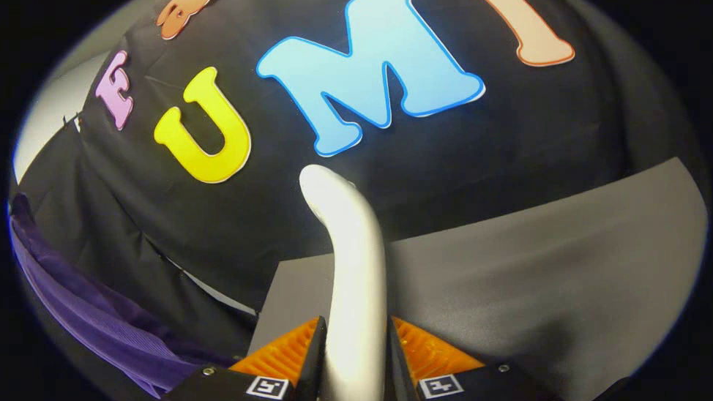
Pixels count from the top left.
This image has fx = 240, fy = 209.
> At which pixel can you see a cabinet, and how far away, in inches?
I can't see the cabinet here.
> Report the point-to-point distance between the plain grey tabletop @ [539, 276] and the spot at [431, 106].
The 3D distance between the plain grey tabletop @ [539, 276] and the spot at [431, 106] comes to 14.1 inches.
> Let me know the depth of the spot at [304, 96].
From where the picture was taken, the spot at [304, 96] is about 16.4 inches away.
